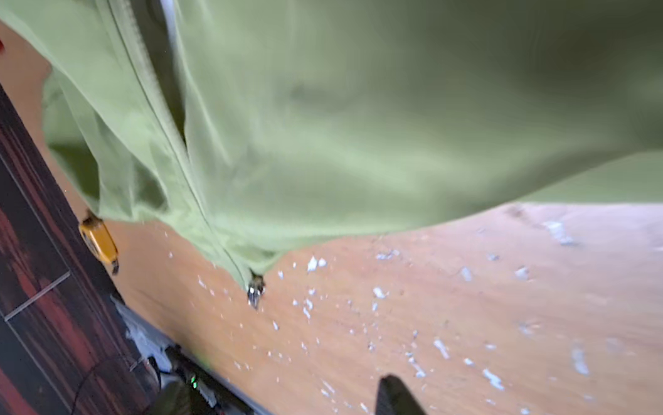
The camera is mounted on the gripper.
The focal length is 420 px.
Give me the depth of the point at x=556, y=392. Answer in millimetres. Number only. 195
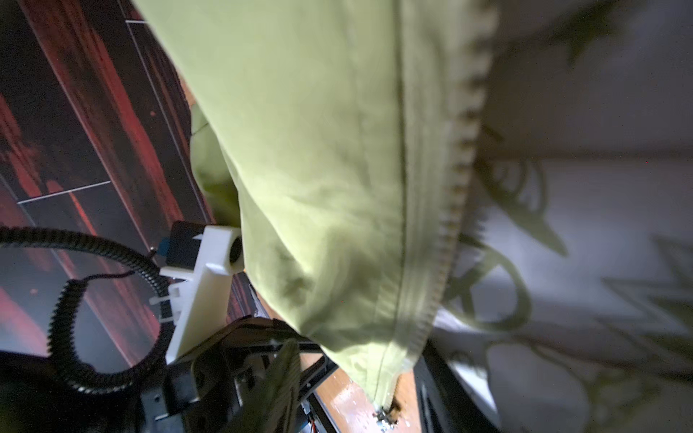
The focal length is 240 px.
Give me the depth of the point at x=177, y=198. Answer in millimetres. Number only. 503
